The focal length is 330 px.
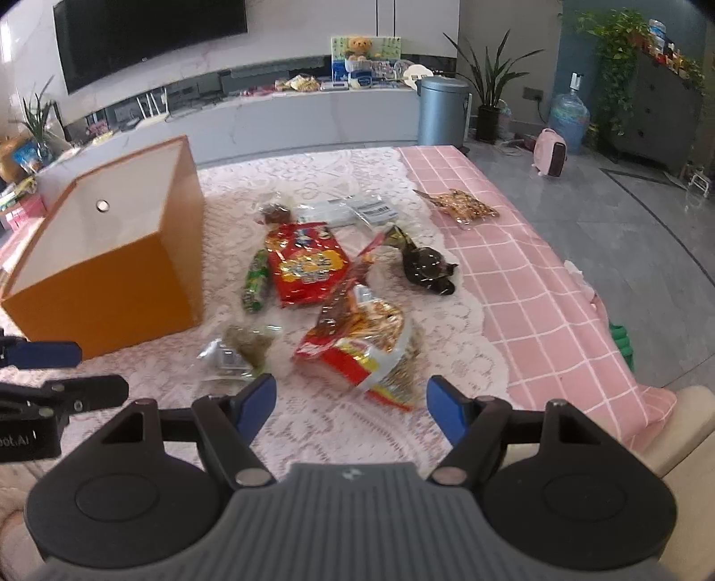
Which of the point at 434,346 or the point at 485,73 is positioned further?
the point at 485,73

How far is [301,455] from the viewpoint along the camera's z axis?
0.233 meters

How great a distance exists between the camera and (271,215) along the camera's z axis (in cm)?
38.9

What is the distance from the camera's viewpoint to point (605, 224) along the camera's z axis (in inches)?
47.30

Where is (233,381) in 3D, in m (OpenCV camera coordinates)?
(-0.107, 0.071, 0.278)

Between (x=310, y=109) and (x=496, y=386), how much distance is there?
1.719m

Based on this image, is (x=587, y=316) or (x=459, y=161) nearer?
(x=587, y=316)

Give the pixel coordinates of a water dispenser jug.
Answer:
(568,116)

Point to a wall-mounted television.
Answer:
(148,36)

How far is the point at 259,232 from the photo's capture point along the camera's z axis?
43.3 centimetres

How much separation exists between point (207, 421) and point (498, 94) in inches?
86.56

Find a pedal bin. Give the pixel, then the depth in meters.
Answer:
(443, 109), 1.421 meters

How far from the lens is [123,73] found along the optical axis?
1301 millimetres

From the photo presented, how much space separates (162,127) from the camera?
4.734 feet

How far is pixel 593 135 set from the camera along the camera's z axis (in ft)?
6.187

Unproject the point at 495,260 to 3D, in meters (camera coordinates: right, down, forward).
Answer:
(0.174, -0.050, 0.381)

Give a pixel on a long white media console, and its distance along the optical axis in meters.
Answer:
[313,112], 1.562 meters

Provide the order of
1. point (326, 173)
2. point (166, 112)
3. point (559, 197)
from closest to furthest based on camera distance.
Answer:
point (326, 173) → point (559, 197) → point (166, 112)

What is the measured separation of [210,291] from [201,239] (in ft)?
0.335

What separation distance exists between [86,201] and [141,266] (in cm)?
34.6

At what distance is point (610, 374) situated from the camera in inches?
9.98
